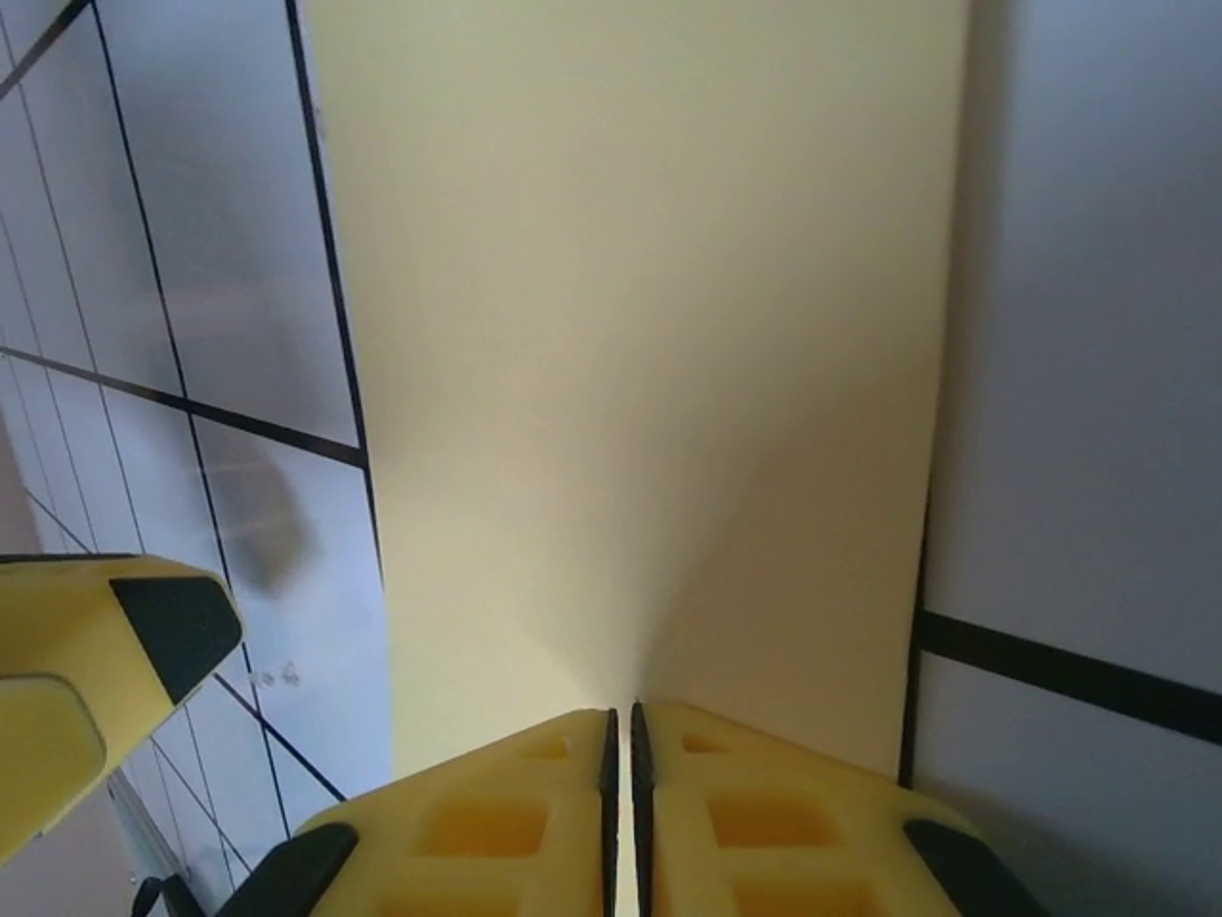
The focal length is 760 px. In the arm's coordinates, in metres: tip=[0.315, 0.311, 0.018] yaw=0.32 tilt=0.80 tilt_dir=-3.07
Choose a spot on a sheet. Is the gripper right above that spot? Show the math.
Sheet: at (650, 344)
Spot straight below the gripper: (660, 723)
Error right in the image ≈ 0.001 m
Error up in the image ≈ 0.049 m
Image right, in the arm's axes = (cos(yaw), sin(yaw)) = (cos(0.32), sin(0.32)) = (0.949, 0.315)
Image up, in the arm's axes = (-sin(yaw), cos(yaw)) = (-0.315, 0.949)
Move = error right × image right + error up × image up = 0.001 × (0.949, 0.315) + 0.049 × (-0.315, 0.949) = (-0.014, 0.047) m
New position = tip + move = (0.315, 0.311) + (-0.014, 0.047) = (0.301, 0.358) m
Distance to move = √((-0.014)² + 0.047²) = 0.049 m
Lined up (within 0.02 m)? 0.049 ≥ 0.02, so no
